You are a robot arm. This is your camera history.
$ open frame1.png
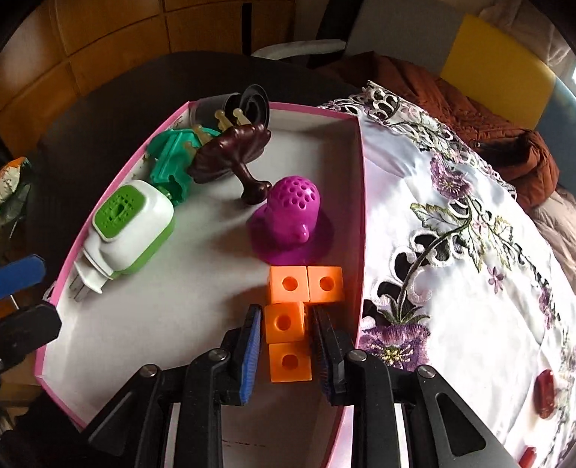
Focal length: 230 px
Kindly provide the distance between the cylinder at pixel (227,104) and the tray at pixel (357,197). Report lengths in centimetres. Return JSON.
{"result_cm": 13.8}
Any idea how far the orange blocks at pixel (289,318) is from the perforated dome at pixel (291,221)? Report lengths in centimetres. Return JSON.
{"result_cm": 5.3}
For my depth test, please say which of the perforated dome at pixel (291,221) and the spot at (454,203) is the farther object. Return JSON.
{"result": "spot at (454,203)"}
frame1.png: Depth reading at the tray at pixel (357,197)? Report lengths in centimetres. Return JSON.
{"result_cm": 15.1}
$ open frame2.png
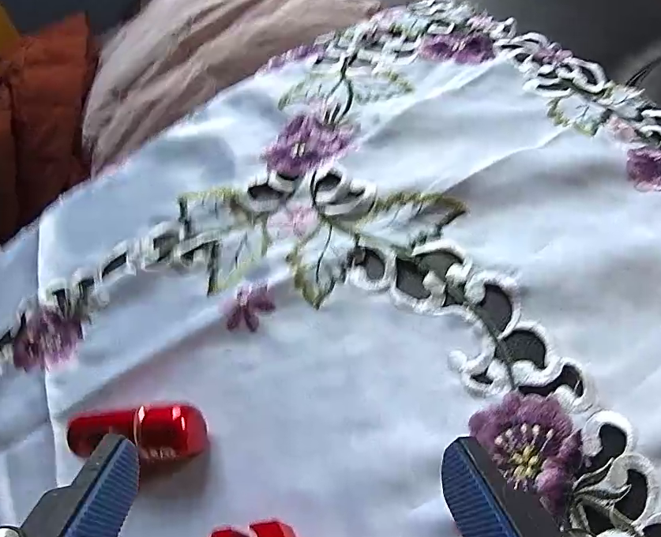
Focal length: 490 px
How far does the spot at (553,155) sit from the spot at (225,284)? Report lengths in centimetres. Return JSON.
{"result_cm": 19.8}
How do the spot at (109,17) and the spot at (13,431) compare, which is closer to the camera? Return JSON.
{"result": "spot at (13,431)"}
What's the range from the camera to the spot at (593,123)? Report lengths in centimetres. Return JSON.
{"result_cm": 25.8}
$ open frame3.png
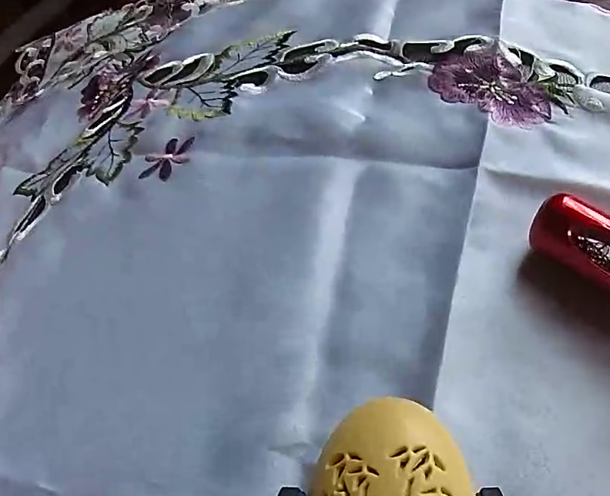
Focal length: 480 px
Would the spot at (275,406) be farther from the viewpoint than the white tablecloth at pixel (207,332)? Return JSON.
{"result": false}
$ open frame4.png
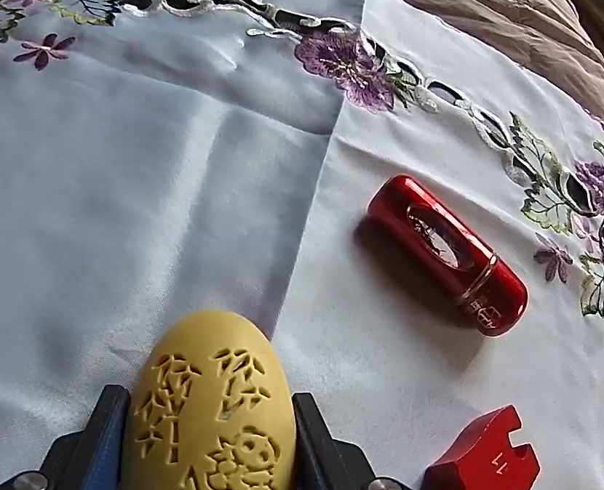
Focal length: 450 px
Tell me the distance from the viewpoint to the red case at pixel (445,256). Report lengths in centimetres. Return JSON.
{"result_cm": 16.1}
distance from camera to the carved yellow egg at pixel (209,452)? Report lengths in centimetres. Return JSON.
{"result_cm": 8.7}
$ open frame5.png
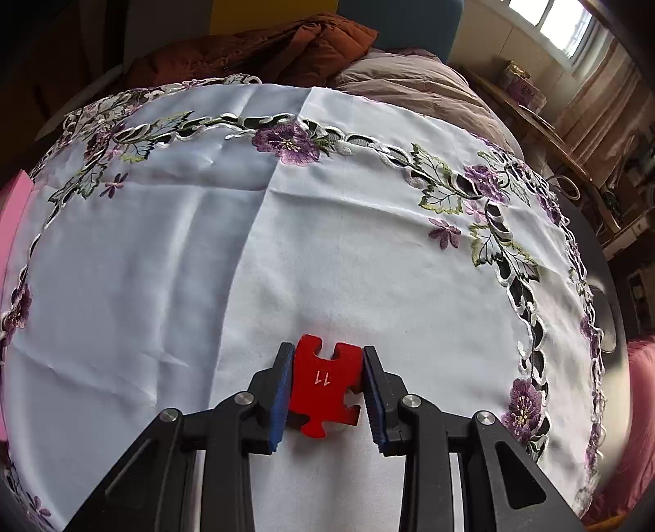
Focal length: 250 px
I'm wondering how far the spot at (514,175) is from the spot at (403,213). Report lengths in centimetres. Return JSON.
{"result_cm": 24.5}
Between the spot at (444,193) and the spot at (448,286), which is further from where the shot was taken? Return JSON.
{"result": "spot at (444,193)"}
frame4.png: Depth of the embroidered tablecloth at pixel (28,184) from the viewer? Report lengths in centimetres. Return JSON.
{"result_cm": 13.1}
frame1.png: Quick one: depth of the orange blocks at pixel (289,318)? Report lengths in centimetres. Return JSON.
{"result_cm": 10.7}
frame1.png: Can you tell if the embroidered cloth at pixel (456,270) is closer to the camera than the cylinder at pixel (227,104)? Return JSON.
{"result": true}
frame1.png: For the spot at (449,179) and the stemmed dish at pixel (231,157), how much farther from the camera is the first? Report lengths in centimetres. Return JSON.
{"result_cm": 7.9}
